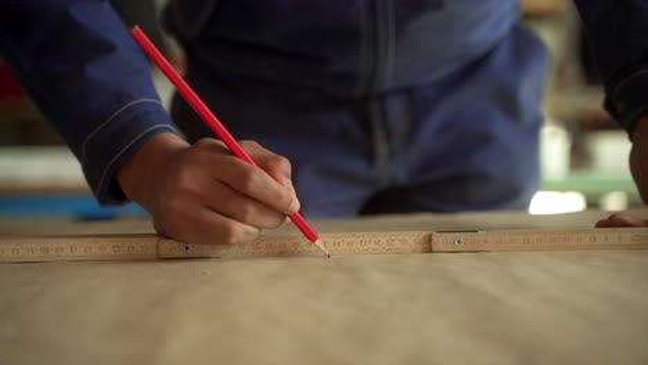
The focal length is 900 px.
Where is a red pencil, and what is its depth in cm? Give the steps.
Position in the image: (213, 123)
Opposite edges: (133, 29), (330, 256)
Size in pixels = √((330 − 133)² + (256 − 29)²) = 301 px
Actual size ≈ 21.5 cm
Distance from the camera = focal length × actual size / size in pixels = 900 × 21.5 / 301 = 64.3 cm
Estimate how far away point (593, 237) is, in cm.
65.8
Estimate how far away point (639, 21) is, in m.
0.704
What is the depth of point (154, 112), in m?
0.699
